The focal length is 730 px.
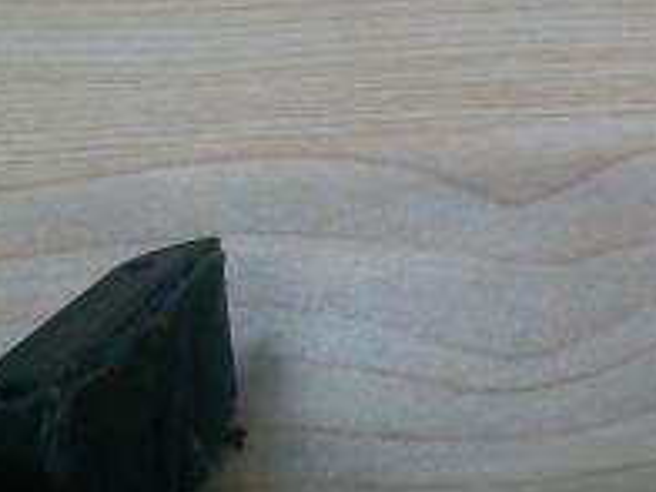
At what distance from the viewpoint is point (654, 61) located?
0.399ft

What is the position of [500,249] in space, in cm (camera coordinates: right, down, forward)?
(2.7, 0.1, 11.2)

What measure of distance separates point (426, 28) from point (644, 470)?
85 millimetres

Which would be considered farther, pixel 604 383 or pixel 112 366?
pixel 604 383

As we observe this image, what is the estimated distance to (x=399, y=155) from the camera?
0.122 metres

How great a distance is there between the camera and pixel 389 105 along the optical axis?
0.127 metres

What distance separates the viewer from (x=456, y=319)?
0.357 ft

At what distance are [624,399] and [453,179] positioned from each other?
0.146 feet

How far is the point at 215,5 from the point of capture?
143 mm

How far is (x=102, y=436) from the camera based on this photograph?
6.8 cm

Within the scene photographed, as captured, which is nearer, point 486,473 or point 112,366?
point 112,366

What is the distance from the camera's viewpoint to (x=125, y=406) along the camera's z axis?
0.234ft

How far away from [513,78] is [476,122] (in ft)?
0.037

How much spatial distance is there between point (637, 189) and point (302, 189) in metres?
0.055

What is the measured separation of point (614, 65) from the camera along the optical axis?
0.122 metres

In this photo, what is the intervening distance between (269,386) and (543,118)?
0.063m

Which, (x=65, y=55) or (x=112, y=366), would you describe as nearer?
(x=112, y=366)

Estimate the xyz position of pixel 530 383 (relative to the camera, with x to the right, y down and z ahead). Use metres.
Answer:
(0.030, 0.020, 0.103)

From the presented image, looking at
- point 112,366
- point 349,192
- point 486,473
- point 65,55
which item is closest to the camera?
point 112,366

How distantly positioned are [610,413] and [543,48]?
6.6 centimetres

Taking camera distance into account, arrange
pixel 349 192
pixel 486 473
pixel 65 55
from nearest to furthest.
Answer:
pixel 486 473
pixel 349 192
pixel 65 55

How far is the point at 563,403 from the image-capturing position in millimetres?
101

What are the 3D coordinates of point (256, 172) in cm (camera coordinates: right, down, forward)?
(-1.1, -1.2, 12.6)
